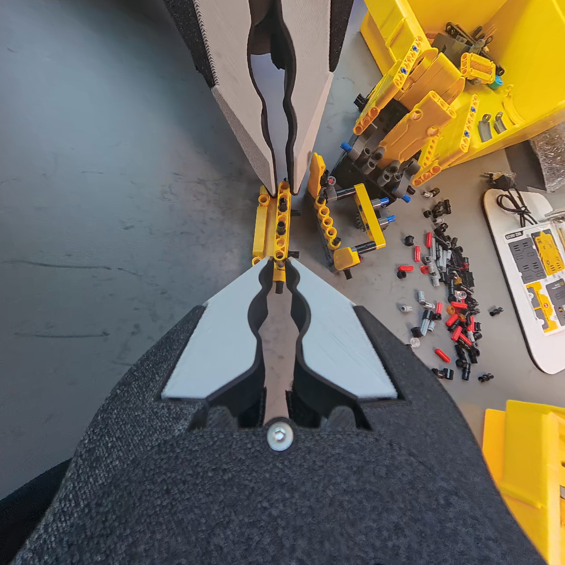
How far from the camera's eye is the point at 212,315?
90 millimetres

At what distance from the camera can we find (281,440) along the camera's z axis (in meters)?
0.054

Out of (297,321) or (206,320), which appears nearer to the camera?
(206,320)

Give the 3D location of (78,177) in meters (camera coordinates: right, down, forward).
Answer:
(-0.120, -0.062, 0.140)

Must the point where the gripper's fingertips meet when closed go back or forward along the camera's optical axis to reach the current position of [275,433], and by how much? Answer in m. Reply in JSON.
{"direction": "back", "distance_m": 0.098}

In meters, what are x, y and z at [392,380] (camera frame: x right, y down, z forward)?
(0.031, 0.028, 0.067)

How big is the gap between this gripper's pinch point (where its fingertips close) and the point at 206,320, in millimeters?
76

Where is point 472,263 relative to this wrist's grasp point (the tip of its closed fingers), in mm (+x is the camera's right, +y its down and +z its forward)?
(208, -7, 108)

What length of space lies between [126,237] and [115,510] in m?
0.137

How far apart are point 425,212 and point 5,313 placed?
324mm

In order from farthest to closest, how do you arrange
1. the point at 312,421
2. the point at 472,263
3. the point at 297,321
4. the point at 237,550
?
the point at 472,263
the point at 312,421
the point at 297,321
the point at 237,550

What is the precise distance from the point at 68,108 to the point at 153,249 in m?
0.101

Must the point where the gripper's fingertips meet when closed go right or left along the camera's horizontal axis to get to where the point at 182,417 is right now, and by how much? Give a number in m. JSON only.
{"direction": "left", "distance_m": 0.025}

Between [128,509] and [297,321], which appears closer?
[128,509]

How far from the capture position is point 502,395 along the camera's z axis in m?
0.234

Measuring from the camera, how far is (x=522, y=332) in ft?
0.878

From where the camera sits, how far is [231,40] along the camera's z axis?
112mm

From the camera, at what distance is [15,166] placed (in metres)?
0.130

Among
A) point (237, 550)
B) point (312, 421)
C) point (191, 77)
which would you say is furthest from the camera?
point (191, 77)

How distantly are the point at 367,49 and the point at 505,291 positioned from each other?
319mm

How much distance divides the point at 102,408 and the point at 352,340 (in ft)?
0.240

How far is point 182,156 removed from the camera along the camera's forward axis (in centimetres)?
16.6

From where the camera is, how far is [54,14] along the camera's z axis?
154 millimetres

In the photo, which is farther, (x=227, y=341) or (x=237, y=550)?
(x=227, y=341)

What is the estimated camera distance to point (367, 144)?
0.645 feet

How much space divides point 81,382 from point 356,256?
0.560 feet

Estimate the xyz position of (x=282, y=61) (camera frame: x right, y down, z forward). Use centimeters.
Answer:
(0.0, -13.1, 14.0)
